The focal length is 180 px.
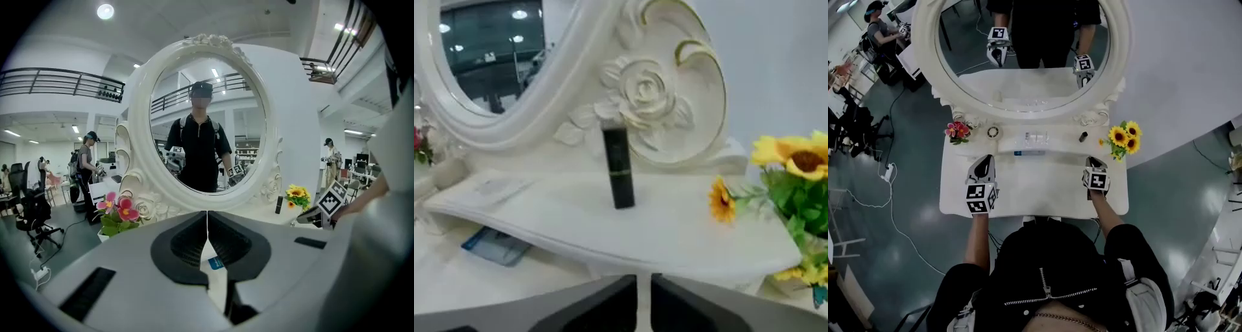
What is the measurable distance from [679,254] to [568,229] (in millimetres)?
93

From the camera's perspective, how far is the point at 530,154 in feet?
0.882

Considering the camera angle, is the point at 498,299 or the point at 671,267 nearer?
the point at 671,267

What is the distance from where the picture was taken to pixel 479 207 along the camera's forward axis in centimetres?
19.9

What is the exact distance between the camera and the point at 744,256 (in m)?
0.094

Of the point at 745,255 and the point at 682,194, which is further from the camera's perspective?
the point at 682,194

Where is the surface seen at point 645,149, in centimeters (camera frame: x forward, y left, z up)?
(21.4, -2.9, 2.0)

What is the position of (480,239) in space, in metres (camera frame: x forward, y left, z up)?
(0.272, 0.255, -0.125)

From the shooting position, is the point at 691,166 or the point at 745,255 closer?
the point at 745,255

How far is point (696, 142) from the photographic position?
0.191m

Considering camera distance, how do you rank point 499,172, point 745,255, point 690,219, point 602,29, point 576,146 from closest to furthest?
point 745,255, point 690,219, point 602,29, point 576,146, point 499,172

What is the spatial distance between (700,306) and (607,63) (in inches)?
8.66

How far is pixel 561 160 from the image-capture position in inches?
10.14

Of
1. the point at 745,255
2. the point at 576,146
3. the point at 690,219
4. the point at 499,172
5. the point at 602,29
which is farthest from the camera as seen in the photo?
the point at 499,172

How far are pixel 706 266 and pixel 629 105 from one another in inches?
6.39

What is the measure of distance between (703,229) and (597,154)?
0.159m

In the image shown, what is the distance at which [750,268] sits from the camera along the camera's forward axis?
0.086 metres

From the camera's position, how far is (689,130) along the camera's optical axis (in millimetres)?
189

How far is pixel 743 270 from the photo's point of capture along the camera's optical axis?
3.41 inches

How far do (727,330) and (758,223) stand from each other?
10.3cm

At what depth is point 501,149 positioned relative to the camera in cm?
27.7

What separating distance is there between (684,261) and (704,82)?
0.167 metres

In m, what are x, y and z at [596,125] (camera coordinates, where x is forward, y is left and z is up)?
(0.223, 0.030, 0.049)
